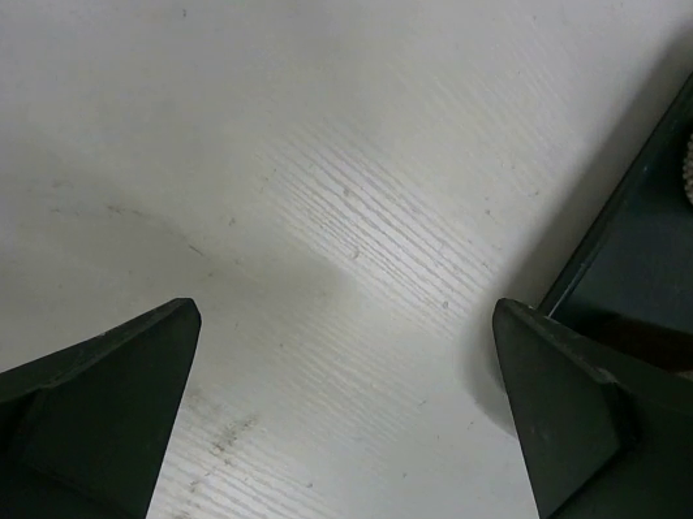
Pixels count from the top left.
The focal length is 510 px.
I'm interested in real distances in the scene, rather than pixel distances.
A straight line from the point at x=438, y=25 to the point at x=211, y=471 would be 0.20 m long.
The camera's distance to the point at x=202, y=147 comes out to 0.18 m.
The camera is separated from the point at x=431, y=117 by 0.21 m.
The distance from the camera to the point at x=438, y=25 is 0.21 m.
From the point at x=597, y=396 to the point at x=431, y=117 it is 0.15 m.
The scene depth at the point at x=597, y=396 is 0.08 m.
